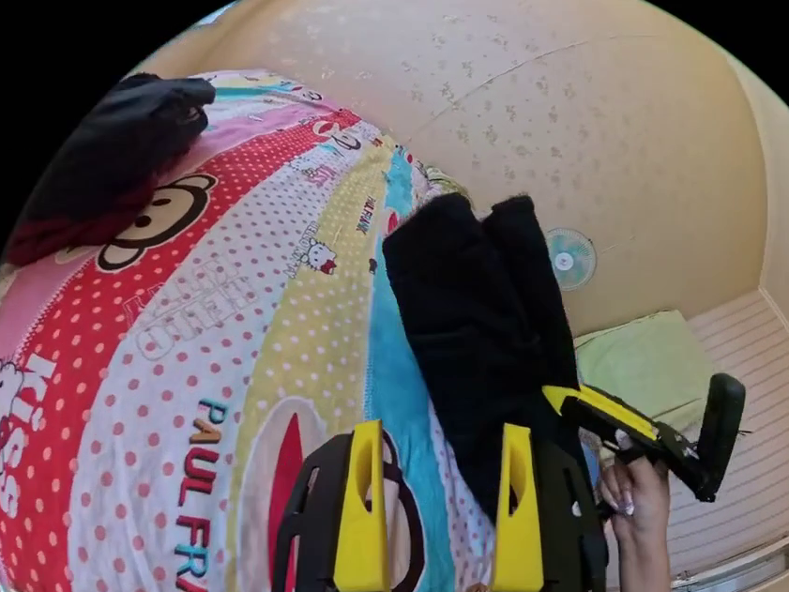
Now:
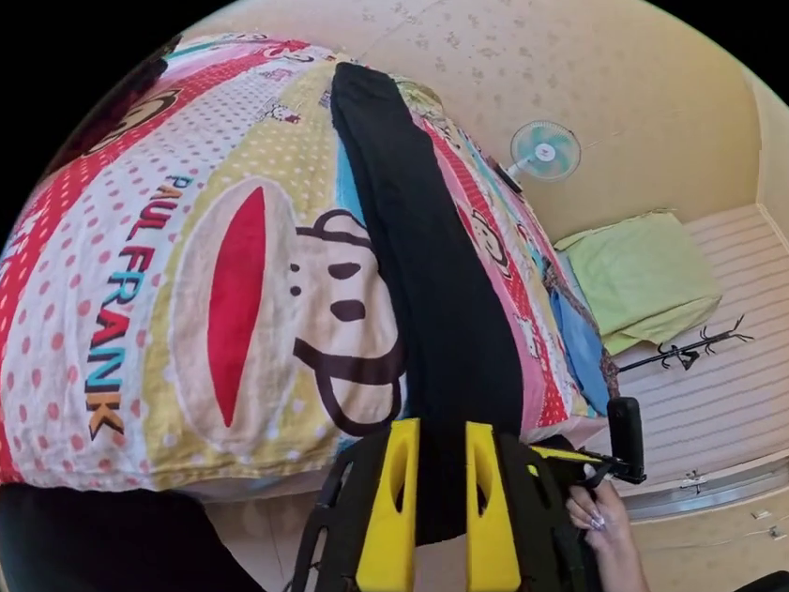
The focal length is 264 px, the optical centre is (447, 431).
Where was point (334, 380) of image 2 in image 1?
out of view
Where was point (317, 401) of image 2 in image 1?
out of view
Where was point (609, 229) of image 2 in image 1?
[617, 330]
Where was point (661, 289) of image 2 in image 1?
[664, 390]
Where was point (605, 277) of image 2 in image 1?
[610, 379]
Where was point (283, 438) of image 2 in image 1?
out of view
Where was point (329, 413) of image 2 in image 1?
out of view
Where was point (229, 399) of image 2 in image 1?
out of view
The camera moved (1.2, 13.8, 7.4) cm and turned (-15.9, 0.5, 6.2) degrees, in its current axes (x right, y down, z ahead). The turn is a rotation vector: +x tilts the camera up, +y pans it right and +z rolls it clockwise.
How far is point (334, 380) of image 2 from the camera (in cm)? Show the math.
Match in image 1: out of view, so can't triangulate
Depth ~ 15.7 cm
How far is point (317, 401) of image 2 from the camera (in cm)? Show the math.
Match in image 1: out of view, so can't triangulate
Depth ~ 15.2 cm
